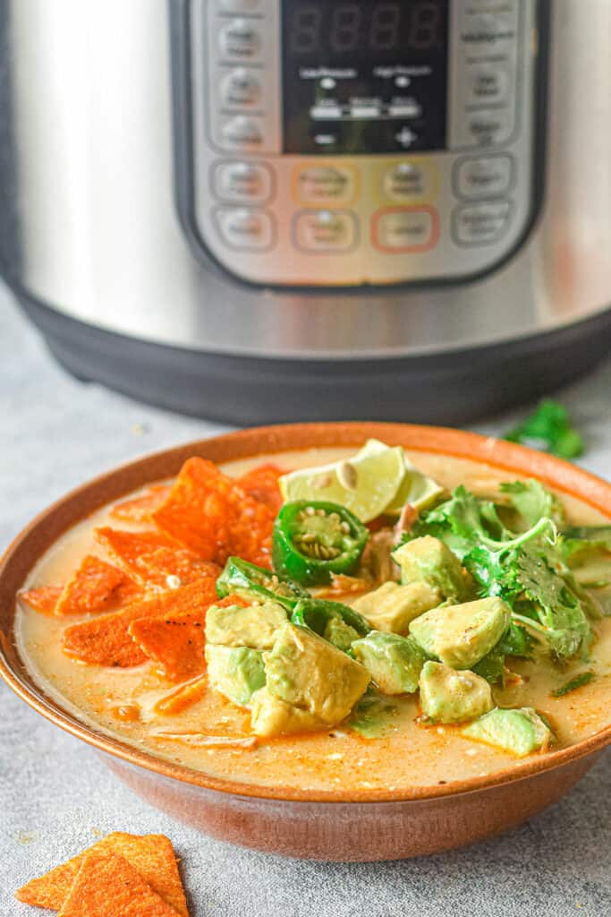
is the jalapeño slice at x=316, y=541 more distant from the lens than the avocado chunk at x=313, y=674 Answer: yes
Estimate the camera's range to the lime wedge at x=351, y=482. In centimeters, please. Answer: About 58.5 cm.
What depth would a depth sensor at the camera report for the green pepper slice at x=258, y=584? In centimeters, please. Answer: It's 53.0 cm away.
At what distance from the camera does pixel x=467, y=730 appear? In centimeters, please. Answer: Approximately 48.9 cm.
